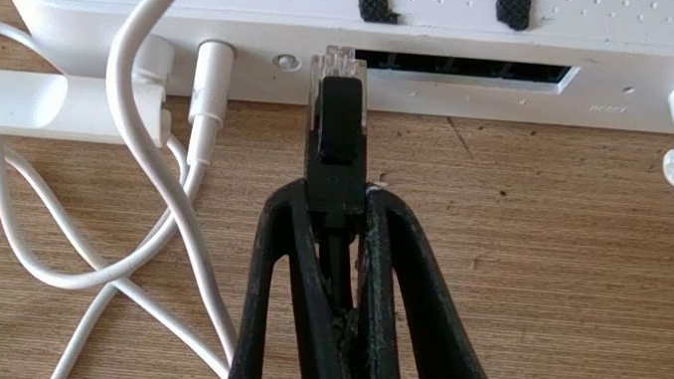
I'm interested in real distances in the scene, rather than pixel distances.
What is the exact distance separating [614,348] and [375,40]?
0.295ft

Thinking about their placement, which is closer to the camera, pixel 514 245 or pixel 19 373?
pixel 19 373

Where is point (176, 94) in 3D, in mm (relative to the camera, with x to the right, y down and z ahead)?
(-41, -24, 162)

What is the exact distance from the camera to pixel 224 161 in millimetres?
160

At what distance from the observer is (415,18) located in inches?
5.45

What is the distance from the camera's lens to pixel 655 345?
0.503ft

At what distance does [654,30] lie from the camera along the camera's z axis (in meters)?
0.14

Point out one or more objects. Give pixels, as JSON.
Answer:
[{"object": "thin black ethernet cable", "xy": [334, 125]}]

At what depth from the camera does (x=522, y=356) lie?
5.87 inches

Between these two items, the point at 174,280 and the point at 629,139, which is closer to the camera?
the point at 174,280

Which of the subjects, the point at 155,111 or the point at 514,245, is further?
the point at 514,245

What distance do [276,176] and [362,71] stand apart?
0.04 meters

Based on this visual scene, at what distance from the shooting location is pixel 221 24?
0.14 meters

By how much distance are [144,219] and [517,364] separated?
9.5 centimetres

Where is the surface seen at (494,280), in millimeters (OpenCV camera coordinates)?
(37, 22, 156)

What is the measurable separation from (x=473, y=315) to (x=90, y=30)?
109 millimetres

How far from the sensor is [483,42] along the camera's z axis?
14.0 cm

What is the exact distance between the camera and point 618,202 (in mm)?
166
